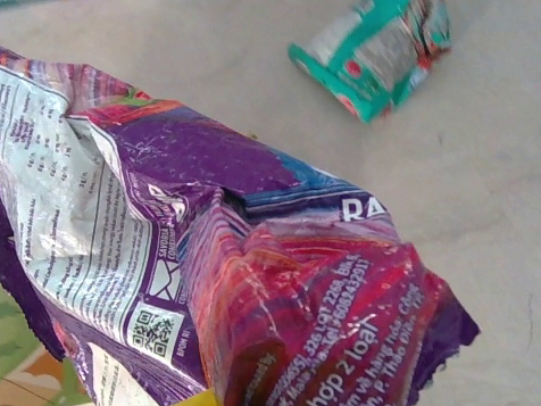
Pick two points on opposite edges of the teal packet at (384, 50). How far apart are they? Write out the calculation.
Physical span ≈ 9.6 cm
Edges: (354, 6), (412, 92)
Span in pixels = sqrt((412 - 354)^2 + (92 - 6)^2) = 104 px
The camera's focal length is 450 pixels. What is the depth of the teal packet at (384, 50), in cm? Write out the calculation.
Distance from the camera = focal length * physical span / span in pixels = 450 * 9.6 / 104 = 41.5 cm
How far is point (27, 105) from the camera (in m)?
0.10
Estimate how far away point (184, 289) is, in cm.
8.7
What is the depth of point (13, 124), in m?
0.10
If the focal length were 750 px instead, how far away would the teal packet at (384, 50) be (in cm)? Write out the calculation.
Distance from the camera = focal length * physical span / span in pixels = 750 * 9.6 / 104 = 69.2 cm
